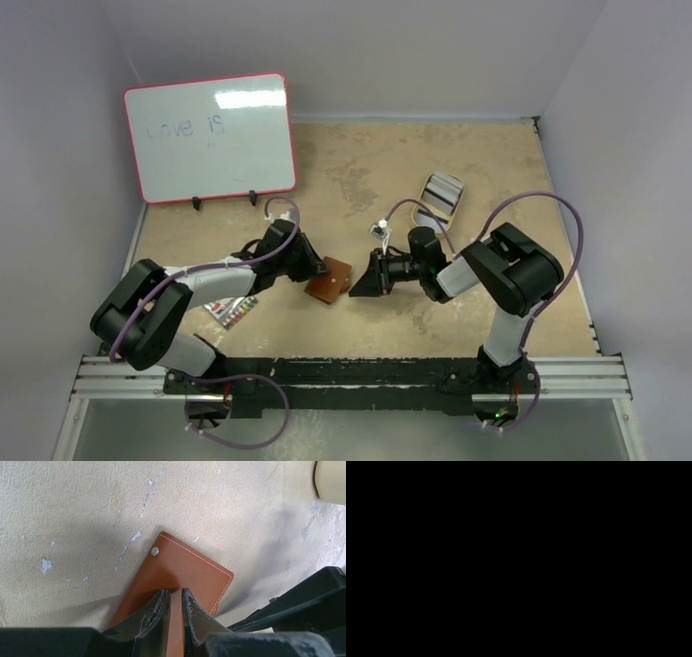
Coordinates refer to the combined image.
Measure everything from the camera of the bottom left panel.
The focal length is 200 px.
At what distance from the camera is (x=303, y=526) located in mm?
294

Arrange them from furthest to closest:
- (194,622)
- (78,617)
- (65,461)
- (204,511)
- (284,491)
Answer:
(284,491) → (204,511) → (78,617) → (65,461) → (194,622)

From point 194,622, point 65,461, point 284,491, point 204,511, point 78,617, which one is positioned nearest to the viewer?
point 194,622

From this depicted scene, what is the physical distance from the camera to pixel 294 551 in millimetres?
304

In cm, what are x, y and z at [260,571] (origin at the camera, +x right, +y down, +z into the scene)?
(11.6, 1.6, 26.0)

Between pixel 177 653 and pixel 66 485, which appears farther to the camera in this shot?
pixel 177 653

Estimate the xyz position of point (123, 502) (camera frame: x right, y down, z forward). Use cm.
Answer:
(-3.0, -3.5, 12.7)

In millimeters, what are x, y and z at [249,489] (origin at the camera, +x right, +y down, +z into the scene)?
(74, -68, 192)

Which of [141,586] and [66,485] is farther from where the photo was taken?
[141,586]

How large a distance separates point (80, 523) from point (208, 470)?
0.101 m

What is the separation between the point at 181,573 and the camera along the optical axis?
0.156 m

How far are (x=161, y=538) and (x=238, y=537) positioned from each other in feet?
0.322

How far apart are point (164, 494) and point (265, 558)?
0.176 m

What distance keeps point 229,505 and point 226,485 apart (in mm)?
19

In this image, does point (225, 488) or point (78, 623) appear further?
point (225, 488)

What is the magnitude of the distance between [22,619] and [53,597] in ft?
0.058

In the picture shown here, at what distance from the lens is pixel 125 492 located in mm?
125

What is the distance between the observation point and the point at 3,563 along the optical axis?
103mm

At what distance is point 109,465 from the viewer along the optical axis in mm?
115

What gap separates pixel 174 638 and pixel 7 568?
118 millimetres

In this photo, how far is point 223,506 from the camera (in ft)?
0.586

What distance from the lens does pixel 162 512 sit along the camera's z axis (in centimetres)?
14.5

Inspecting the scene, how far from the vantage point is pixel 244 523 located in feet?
0.675
